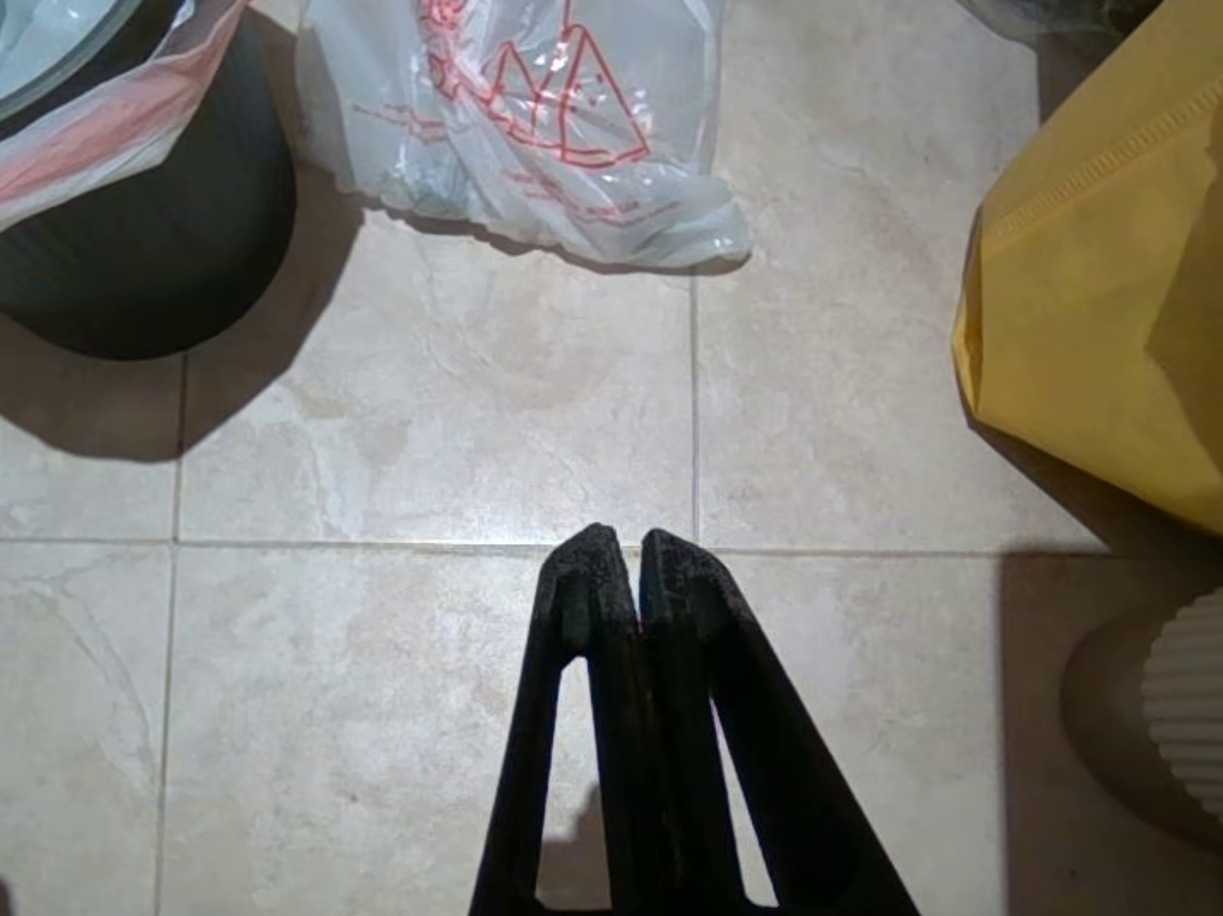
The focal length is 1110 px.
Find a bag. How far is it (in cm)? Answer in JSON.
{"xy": [511, 105], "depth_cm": 58.6}
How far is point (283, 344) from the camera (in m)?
0.660
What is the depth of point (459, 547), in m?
0.645
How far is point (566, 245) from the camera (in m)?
0.639
